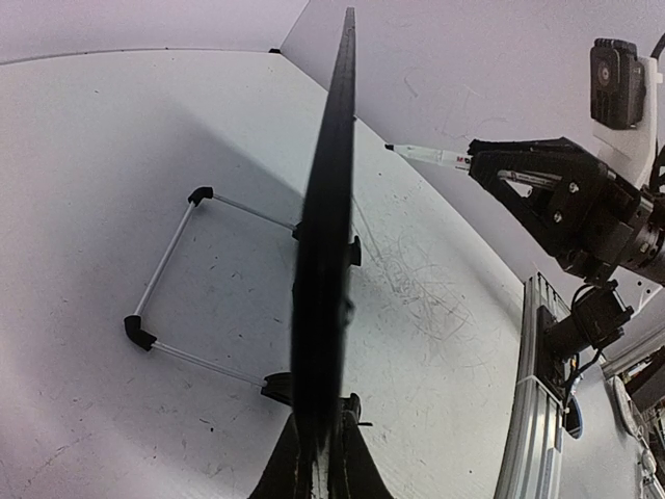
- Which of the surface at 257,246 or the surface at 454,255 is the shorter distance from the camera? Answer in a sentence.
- The surface at 257,246 is the nearer one.
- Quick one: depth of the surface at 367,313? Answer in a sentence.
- It's about 33.3 cm away.
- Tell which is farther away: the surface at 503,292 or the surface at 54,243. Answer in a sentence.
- The more distant is the surface at 503,292.
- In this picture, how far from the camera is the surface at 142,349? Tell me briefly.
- 20.0 cm or so.
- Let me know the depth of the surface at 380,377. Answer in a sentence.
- I'd estimate 29.1 cm.
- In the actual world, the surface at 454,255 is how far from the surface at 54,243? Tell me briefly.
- Approximately 50.2 cm.
